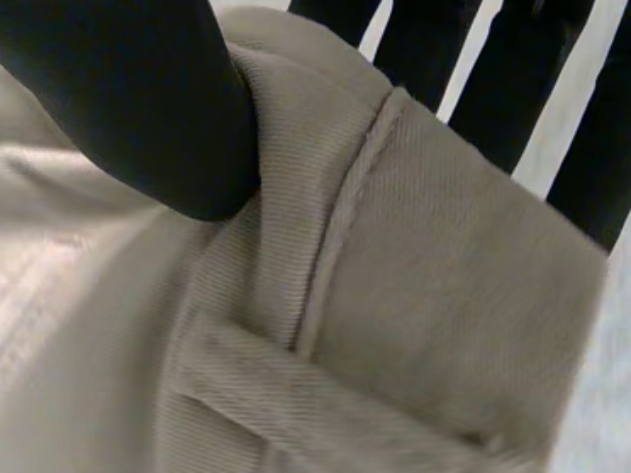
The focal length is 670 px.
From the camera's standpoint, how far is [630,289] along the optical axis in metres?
0.571

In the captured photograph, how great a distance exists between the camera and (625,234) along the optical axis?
0.576 m

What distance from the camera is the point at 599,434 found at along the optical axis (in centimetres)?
57.5

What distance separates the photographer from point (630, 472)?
1.831 feet

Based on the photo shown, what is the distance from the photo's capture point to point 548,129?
2.060 ft

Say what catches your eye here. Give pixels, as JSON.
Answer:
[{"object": "band", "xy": [336, 360]}]
